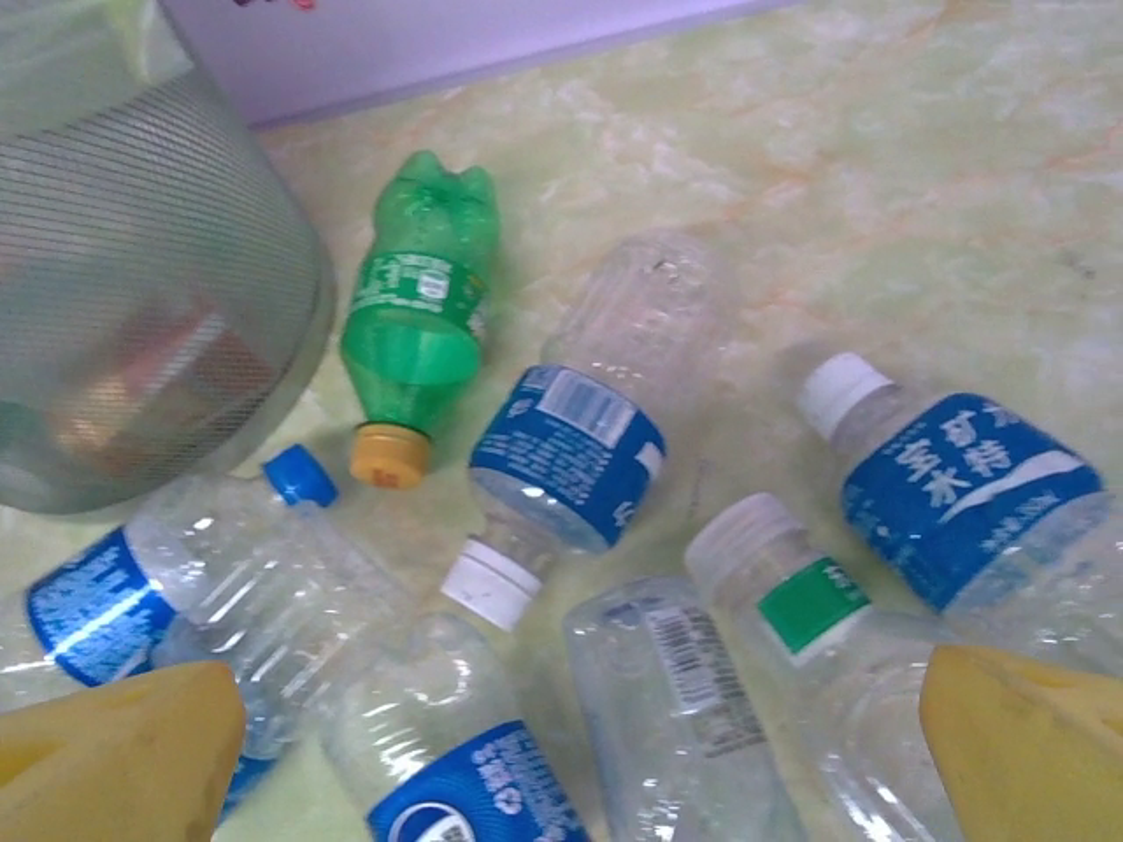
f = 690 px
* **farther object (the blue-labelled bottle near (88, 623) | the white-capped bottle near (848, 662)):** The blue-labelled bottle.
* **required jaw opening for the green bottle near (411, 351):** 5.5 centimeters.
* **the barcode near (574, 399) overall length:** 3.0 centimeters.
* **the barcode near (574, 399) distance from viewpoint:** 23.7 centimeters.
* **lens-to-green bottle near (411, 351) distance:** 28.1 centimeters.
